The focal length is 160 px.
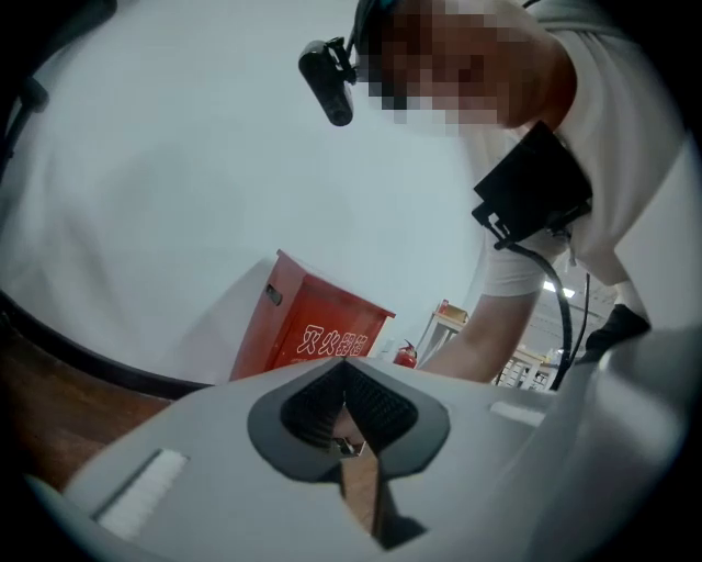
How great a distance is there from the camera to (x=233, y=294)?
1.189 ft

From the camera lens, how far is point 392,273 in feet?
2.481

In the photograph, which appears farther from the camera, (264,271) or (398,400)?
(264,271)

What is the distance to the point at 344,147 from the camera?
0.440 m

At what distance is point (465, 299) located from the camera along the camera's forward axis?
1.995m

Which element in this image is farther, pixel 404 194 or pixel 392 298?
pixel 392 298

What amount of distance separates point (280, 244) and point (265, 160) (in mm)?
215

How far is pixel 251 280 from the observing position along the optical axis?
0.385 metres

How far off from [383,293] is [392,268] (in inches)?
4.85

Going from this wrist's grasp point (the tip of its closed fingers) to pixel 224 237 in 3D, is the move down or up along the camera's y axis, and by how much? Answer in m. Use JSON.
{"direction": "up", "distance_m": 0.150}

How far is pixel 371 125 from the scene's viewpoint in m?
0.467

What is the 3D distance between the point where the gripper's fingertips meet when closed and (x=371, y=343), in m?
0.352

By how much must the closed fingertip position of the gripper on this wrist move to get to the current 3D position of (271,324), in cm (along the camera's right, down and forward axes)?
(-15.5, 2.8, 17.0)

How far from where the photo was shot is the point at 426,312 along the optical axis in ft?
3.917

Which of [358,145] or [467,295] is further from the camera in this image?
[467,295]

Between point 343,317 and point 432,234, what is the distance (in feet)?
2.748

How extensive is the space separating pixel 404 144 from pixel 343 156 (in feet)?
1.143

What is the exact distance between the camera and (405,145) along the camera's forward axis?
588 mm

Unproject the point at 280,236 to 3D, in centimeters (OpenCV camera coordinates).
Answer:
(-18.6, -11.3, 40.3)

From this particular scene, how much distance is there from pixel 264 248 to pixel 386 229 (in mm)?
463

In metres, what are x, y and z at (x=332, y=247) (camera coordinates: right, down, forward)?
(-0.059, -0.102, 0.512)

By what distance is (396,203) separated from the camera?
2.112 feet

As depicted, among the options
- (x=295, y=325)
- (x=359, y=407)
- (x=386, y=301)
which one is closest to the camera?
(x=359, y=407)

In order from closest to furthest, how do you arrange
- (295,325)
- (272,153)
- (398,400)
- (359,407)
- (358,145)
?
(398,400) < (359,407) < (295,325) < (272,153) < (358,145)

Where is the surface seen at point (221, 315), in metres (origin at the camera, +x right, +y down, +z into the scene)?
(-0.331, 0.091, 0.351)

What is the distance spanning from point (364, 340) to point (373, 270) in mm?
321

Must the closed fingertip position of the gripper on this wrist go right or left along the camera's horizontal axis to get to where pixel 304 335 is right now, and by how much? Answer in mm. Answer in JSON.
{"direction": "left", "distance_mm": 92}
